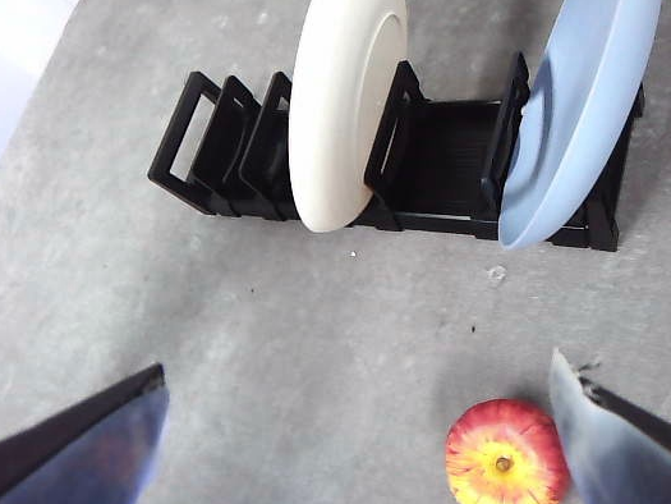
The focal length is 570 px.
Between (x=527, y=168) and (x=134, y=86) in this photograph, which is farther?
(x=134, y=86)

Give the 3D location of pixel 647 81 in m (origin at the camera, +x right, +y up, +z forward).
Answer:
(0.227, 0.125, 0.416)

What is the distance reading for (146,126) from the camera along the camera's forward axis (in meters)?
0.72

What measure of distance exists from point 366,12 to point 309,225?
0.459ft

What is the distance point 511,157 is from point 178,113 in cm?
31.9

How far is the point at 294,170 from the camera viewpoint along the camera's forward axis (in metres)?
0.35

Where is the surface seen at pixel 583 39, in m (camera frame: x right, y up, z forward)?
(0.148, 0.127, 0.343)

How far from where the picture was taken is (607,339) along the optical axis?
0.36 m

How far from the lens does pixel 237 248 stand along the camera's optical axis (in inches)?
22.21

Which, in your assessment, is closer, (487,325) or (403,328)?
(487,325)

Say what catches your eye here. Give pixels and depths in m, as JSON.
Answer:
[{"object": "rack", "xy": [220, 143], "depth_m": 0.554}, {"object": "apple", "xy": [504, 464], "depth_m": 0.310}]

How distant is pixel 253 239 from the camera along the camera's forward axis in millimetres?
558

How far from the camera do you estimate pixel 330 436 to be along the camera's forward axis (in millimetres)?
435

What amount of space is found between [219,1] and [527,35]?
42.4 cm

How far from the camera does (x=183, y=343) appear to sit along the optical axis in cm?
55.0

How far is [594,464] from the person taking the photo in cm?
11.0

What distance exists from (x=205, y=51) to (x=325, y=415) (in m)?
0.49

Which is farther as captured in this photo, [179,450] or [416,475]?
[179,450]
